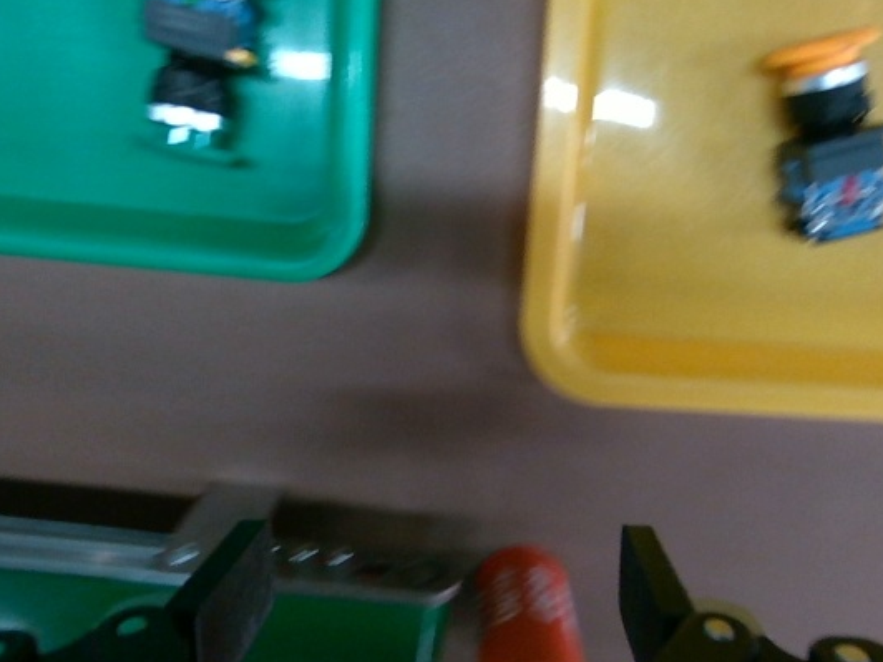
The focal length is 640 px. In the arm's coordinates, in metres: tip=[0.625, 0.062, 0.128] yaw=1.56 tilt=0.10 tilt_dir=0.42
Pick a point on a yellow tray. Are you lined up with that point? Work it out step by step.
Yellow tray: pixel (673, 296)
Spot straight below the gripper: (455, 381)
Gap right in the picture ≈ 0.099 m
Gap up in the picture ≈ 0.038 m
Picture right, in the arm's axes = (cos(yaw), sin(yaw)) = (cos(1.56), sin(1.56)) = (0.011, 1.000)
Picture up, in the arm's axes = (-sin(yaw), cos(yaw)) = (-1.000, 0.011)
Move = gap right · picture right + gap up · picture up = 0.099 · (0.011, 1.000) + 0.038 · (-1.000, 0.011) = (-0.037, 0.099) m
New position = tip + move = (0.625, 0.062) + (-0.037, 0.099) = (0.588, 0.161) m
Length of the move = √((-0.037)² + 0.099²) = 0.106 m
Lined up (within 0.02 m)? 0.106 ≥ 0.02, so no
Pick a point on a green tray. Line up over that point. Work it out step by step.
Green tray: pixel (67, 176)
Spot straight below the gripper: (455, 381)
Gap right in the picture ≈ -0.161 m
Gap up in the picture ≈ 0.095 m
Picture right, in the arm's axes = (cos(yaw), sin(yaw)) = (cos(1.56), sin(1.56)) = (0.011, 1.000)
Picture up, in the arm's axes = (-sin(yaw), cos(yaw)) = (-1.000, 0.011)
Move = gap right · picture right + gap up · picture up = -0.161 · (0.011, 1.000) + 0.095 · (-1.000, 0.011) = (-0.097, -0.160) m
New position = tip + move = (0.625, 0.062) + (-0.097, -0.160) = (0.528, -0.098) m
Length of the move = √((-0.097)² + (-0.160)²) = 0.187 m
Lined up to begin with (within 0.02 m)? 0.187 ≥ 0.02, so no
